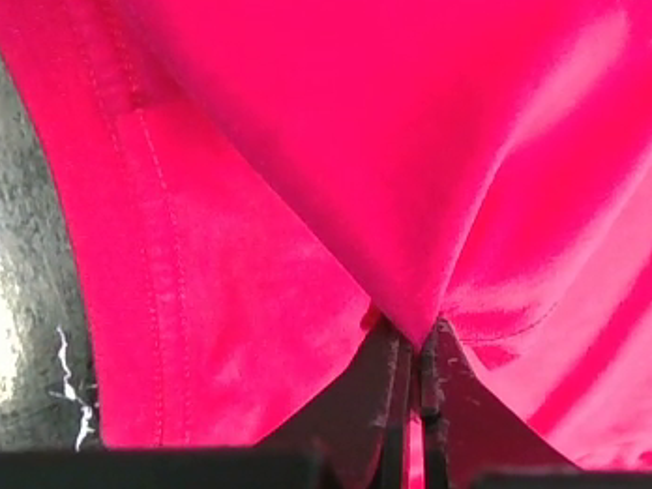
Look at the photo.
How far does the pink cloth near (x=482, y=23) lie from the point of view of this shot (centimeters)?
approximately 18.1 cm
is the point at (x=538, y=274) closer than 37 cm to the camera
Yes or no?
yes
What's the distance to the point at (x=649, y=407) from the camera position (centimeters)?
approximately 30.0 cm
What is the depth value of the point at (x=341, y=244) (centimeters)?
approximately 15.4 cm
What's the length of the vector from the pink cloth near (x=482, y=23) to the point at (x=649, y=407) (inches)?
approximately 7.9 in
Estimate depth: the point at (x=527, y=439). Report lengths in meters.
approximately 0.081 m
